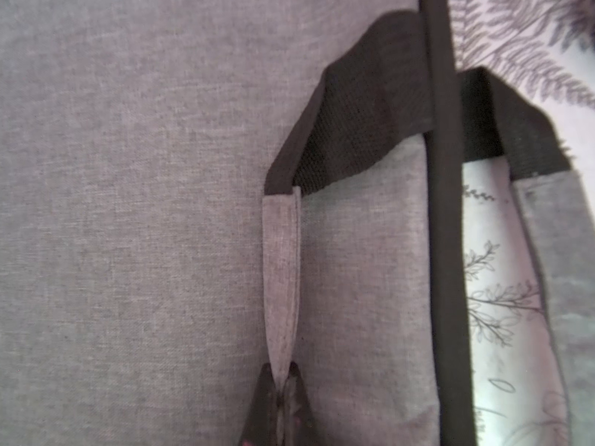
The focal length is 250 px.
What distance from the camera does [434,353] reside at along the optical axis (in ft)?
0.284

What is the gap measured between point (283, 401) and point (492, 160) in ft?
0.337

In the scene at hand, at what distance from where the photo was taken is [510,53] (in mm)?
99

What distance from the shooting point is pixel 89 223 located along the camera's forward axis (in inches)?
3.85

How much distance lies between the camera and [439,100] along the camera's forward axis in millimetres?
85

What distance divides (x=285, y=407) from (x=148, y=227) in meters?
0.077

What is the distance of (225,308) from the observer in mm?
94

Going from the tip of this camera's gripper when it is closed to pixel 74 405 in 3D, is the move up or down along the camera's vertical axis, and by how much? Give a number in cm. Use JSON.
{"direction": "down", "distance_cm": 1.8}

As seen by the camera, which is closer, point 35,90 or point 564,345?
point 564,345

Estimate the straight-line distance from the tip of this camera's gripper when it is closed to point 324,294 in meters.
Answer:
0.031

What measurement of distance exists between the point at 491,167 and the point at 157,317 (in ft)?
0.441

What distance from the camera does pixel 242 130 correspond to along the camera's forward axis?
0.092 metres

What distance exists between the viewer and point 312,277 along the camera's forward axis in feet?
0.314

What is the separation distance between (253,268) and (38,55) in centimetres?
12.8

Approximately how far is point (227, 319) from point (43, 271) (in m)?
0.083

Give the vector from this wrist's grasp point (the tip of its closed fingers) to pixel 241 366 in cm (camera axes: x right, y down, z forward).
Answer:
(-1.7, 0.1, 0.4)

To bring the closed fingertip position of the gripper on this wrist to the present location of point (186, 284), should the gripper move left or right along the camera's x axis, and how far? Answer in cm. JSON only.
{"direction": "left", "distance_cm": 3.7}

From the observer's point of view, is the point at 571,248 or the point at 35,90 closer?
the point at 571,248

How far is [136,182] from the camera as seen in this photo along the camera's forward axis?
0.312ft

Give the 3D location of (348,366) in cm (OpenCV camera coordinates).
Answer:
(1.9, 5.2, 9.7)

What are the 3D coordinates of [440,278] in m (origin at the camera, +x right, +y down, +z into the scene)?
(0.047, 0.018, 0.085)

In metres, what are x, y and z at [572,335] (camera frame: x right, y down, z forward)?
(0.081, 0.031, 0.077)

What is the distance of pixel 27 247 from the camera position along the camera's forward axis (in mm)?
100

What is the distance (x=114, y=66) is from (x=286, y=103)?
7.5 centimetres
